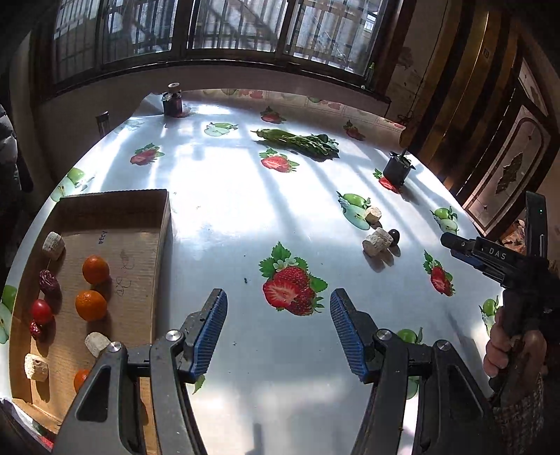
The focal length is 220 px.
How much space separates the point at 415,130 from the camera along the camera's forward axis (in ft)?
3.797

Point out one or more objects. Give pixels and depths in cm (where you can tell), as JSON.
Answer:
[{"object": "small jar", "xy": [172, 101], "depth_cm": 45.8}, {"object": "cherry tomato", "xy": [41, 310]}, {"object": "black pot", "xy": [397, 169], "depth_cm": 42.7}, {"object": "cardboard tray", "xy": [159, 245], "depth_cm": 19.3}]

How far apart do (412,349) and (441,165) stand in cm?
156.6

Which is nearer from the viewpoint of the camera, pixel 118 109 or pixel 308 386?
pixel 308 386

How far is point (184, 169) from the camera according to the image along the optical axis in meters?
0.330

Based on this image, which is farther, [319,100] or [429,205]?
[319,100]

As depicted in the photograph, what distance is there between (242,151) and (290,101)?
31.2 cm

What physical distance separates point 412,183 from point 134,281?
24.52 inches

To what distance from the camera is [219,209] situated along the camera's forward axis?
11.31 inches

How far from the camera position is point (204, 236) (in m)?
0.253

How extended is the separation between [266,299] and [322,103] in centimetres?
61.0

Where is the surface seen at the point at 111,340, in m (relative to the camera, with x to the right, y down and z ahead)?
(-0.163, 0.102, 0.144)

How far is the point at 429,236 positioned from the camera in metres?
0.351

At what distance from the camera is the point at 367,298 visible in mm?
240

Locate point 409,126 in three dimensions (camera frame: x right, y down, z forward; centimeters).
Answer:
(93.3, -78.5, 118.5)

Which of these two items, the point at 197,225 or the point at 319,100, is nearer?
the point at 197,225

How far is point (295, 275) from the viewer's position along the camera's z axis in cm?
24.3

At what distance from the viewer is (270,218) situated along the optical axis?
29.2 cm
